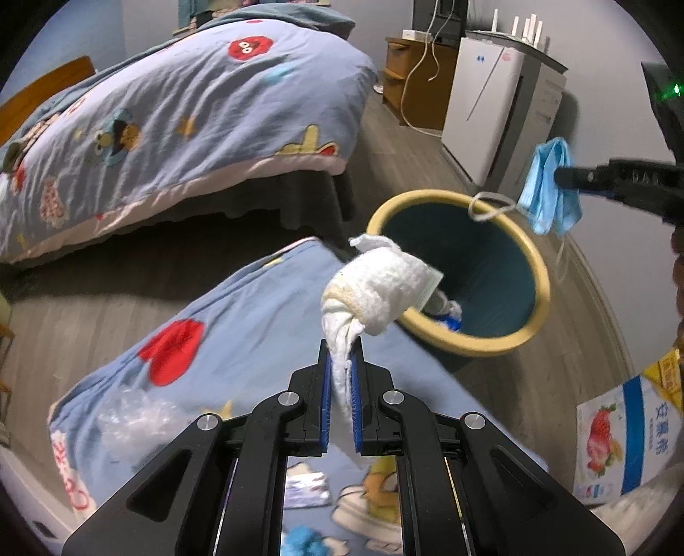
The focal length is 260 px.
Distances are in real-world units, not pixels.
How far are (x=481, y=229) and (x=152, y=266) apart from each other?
2.609ft

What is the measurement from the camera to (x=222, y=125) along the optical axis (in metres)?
0.313

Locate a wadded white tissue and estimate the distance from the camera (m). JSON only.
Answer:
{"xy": [376, 291], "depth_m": 0.123}

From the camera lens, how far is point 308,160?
29.6cm

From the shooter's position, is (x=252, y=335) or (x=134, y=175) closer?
(x=252, y=335)

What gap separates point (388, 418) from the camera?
0.229 feet

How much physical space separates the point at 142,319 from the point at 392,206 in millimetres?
621

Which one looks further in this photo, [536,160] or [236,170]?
[236,170]

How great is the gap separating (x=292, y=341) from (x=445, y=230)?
30.7 centimetres

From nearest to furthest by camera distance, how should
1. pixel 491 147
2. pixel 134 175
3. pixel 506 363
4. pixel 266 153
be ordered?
pixel 266 153
pixel 134 175
pixel 506 363
pixel 491 147

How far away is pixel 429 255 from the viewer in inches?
17.99

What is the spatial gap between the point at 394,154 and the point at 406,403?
1.080 meters

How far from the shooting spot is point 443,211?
0.384 metres

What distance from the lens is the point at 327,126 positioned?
0.919 ft

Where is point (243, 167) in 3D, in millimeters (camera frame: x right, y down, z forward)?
(-137, -159, 323)

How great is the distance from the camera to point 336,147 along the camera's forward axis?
0.292 meters

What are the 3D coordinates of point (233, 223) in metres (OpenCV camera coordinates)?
(-0.311, -0.169, 0.693)

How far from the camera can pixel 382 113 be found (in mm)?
1304

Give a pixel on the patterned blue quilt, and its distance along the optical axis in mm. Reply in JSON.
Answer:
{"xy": [240, 334], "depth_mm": 262}
